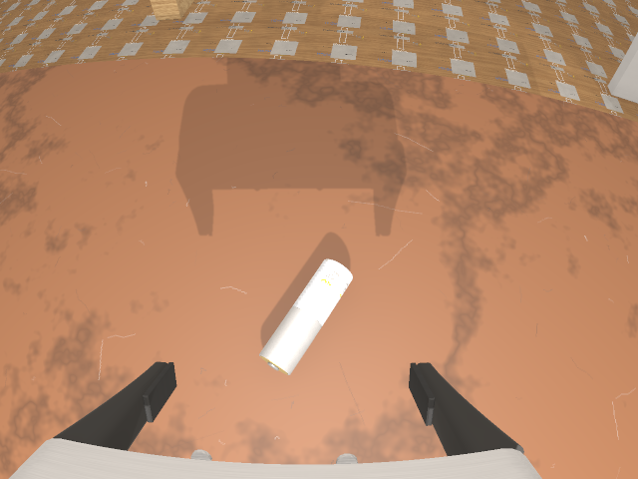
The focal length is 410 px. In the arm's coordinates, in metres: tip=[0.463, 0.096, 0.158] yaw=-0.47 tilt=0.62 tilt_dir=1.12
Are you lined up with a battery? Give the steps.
Battery: pixel (306, 316)
Going straight down, the gripper lands at: (300, 398)
Error right in the image ≈ 0.004 m
Error up in the image ≈ 0.043 m
Image right, in the arm's axes = (cos(yaw), sin(yaw)) = (cos(-0.47), sin(-0.47)) = (0.892, -0.453)
Image up, in the arm's axes = (-sin(yaw), cos(yaw)) = (0.453, 0.892)
Move = error right × image right + error up × image up = 0.004 × (0.892, -0.453) + 0.043 × (0.453, 0.892) = (0.023, 0.037) m
Target = tip + move = (0.463, 0.096) + (0.023, 0.037) = (0.486, 0.133) m
Length of the move = √(0.023² + 0.037²) = 0.044 m
Lined up (within 0.02 m)? 0.044 ≥ 0.02, so no
